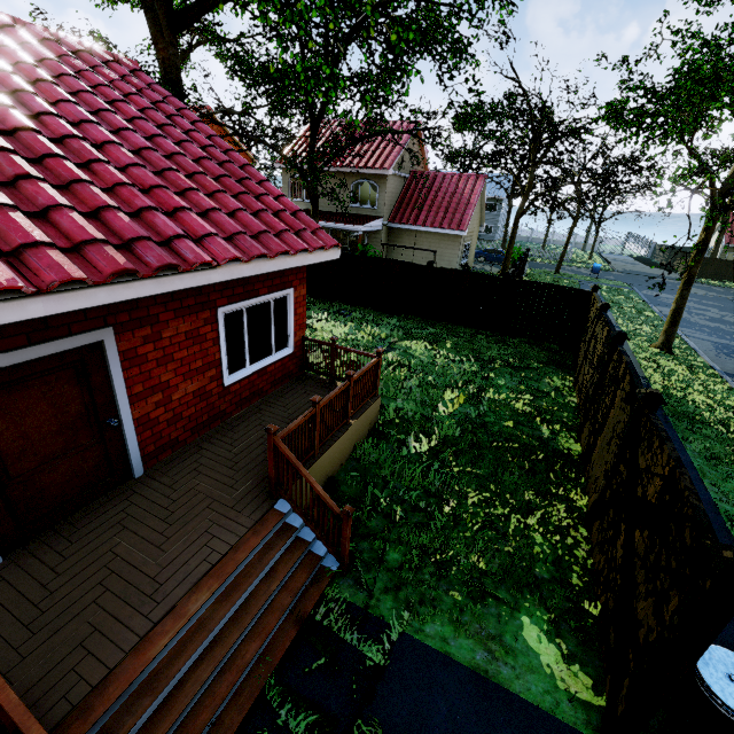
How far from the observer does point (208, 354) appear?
5.92 meters

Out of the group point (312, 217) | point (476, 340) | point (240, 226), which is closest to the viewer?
point (240, 226)

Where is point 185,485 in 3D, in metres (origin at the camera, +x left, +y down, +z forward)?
(2.57, 1.68, 5.18)

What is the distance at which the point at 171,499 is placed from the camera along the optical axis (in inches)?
194

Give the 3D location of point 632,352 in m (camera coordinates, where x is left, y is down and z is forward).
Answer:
(-10.70, -0.58, 14.80)

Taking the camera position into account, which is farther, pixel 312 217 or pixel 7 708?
pixel 312 217

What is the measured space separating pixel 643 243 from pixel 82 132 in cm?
7774

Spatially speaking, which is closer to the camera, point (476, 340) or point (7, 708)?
point (7, 708)

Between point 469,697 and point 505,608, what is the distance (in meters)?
1.21

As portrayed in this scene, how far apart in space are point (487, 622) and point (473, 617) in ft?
0.60

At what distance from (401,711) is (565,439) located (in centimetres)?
669

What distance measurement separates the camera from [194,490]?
5117 mm

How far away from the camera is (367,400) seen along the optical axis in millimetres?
7770

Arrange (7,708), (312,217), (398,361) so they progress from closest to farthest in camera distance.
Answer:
(7,708)
(398,361)
(312,217)

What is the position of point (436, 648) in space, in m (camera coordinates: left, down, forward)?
(-0.80, 3.27, 4.26)

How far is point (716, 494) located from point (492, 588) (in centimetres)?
576

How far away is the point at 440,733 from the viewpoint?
357 centimetres

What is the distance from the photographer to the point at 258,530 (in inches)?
183

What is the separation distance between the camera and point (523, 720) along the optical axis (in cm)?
373

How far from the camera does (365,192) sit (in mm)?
26797

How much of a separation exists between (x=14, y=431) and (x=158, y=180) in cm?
368

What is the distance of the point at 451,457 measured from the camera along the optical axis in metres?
7.38

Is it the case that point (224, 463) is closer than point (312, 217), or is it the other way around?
point (224, 463)
